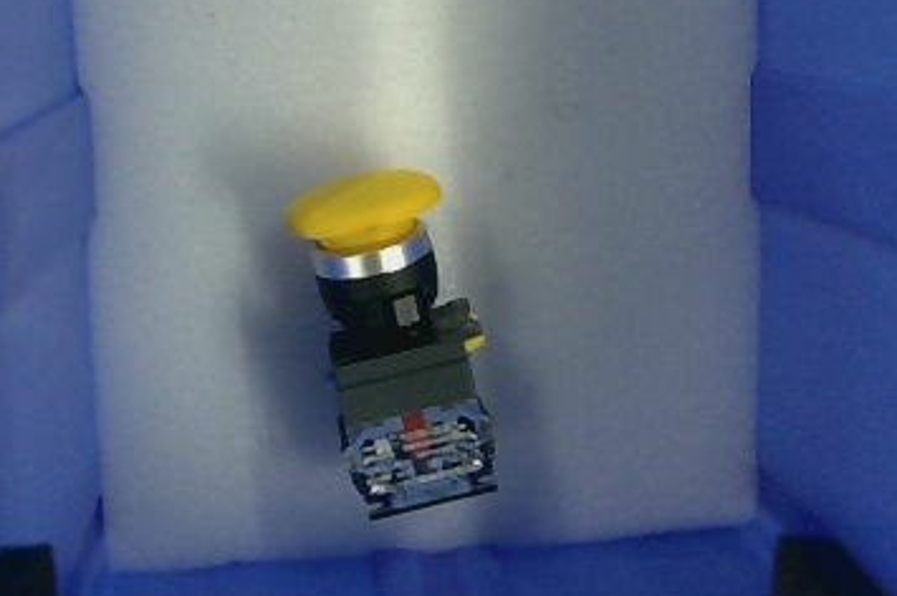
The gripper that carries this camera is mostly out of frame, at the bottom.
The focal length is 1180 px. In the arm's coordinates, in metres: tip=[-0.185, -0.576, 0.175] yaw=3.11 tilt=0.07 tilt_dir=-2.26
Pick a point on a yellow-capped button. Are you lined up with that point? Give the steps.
Yellow-capped button: at (392, 337)
Spot straight below the gripper: (351, 367)
Error right in the image ≈ 0.010 m
Error up in the image ≈ 0.006 m
Image right, in the arm's axes = (cos(yaw), sin(yaw)) = (cos(3.11), sin(3.11)) = (-1.000, 0.032)
Image up, in the arm's axes = (-sin(yaw), cos(yaw)) = (-0.032, -1.000)
Move = error right × image right + error up × image up = 0.010 × (-1.000, 0.032) + 0.006 × (-0.032, -1.000) = (-0.010, -0.006) m
New position = tip + move = (-0.185, -0.576) + (-0.010, -0.006) = (-0.195, -0.582) m
Length of the move = √((-0.010)² + (-0.006)²) = 0.012 m
Lined up (within 0.02 m)? 0.012 < 0.02, so yes
